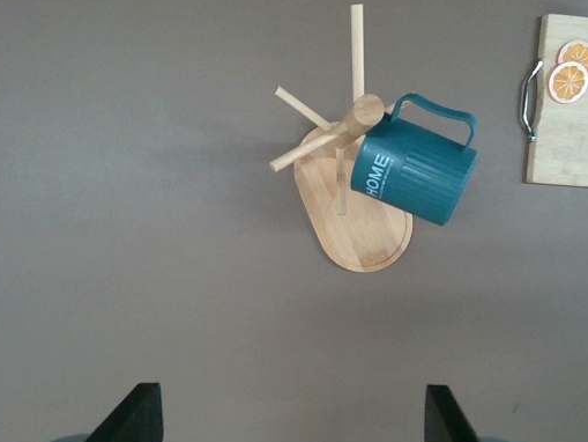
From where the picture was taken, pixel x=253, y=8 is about 24.6 inches away.
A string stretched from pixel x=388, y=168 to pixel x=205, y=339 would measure 15.7 inches.
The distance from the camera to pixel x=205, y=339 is 25.4 inches.
